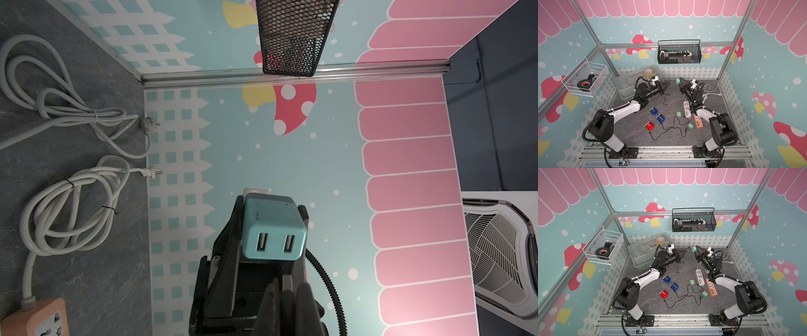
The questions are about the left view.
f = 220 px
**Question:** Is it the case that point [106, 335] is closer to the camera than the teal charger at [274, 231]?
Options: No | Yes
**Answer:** No

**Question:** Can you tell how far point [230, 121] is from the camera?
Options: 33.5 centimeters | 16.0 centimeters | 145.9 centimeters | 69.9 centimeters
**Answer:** 69.9 centimeters

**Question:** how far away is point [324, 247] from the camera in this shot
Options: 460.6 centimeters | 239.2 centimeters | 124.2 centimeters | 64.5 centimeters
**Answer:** 64.5 centimeters

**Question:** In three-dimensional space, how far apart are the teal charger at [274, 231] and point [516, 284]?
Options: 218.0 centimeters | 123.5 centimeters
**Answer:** 218.0 centimeters

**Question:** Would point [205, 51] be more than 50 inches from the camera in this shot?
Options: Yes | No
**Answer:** No

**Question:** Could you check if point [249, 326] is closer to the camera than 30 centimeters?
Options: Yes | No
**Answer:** Yes

